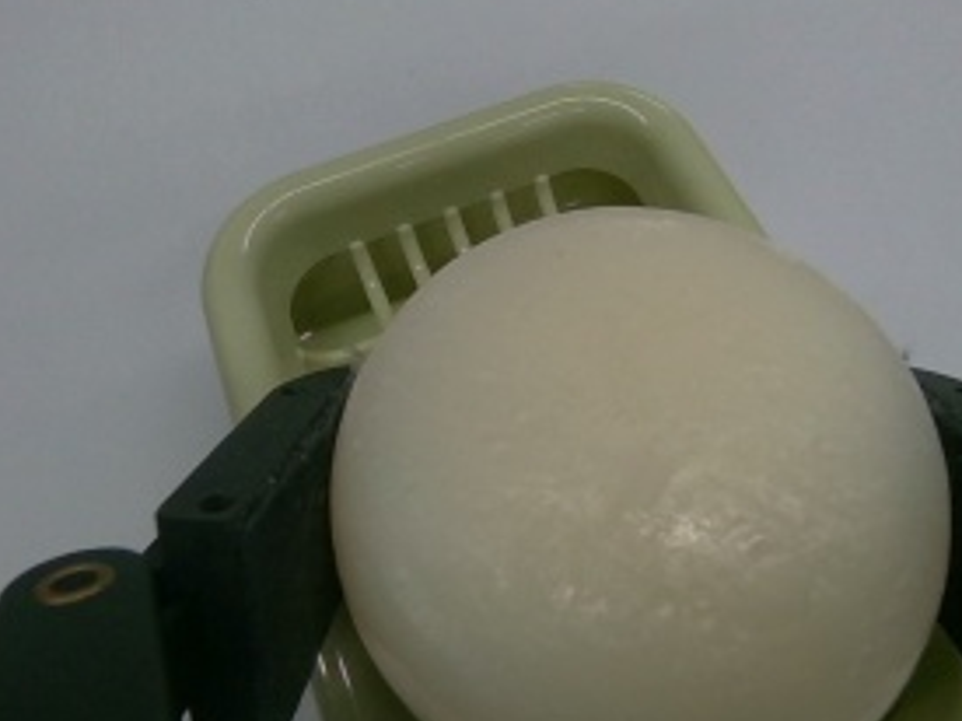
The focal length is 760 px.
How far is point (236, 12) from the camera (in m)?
0.181
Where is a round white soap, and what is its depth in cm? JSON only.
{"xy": [645, 502], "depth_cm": 6.7}
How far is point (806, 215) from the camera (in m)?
0.158
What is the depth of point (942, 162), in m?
0.163
